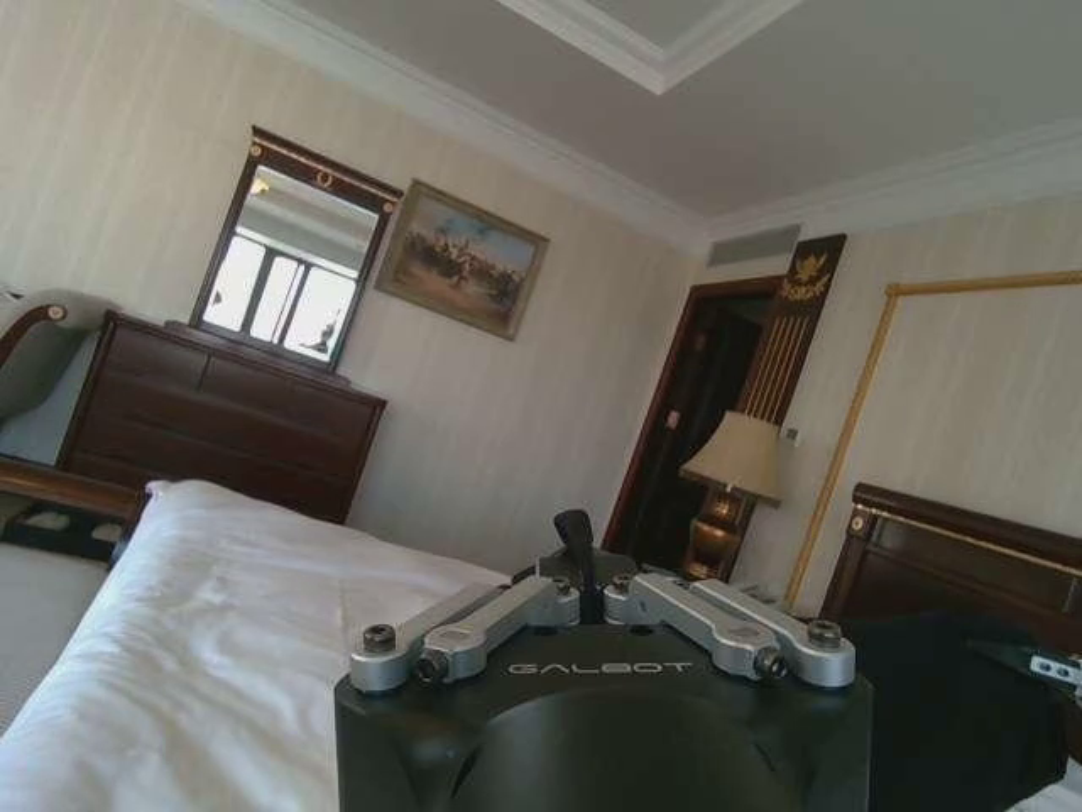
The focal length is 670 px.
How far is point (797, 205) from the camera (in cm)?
331.1
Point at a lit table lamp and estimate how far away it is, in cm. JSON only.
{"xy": [731, 466], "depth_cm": 264.9}
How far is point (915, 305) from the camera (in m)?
2.520
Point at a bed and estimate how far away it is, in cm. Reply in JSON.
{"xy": [205, 628], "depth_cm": 88.0}
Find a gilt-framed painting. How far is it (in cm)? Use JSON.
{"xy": [460, 257], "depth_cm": 354.4}
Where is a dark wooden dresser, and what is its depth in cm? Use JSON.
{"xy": [205, 415], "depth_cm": 277.9}
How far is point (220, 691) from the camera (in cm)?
75.5
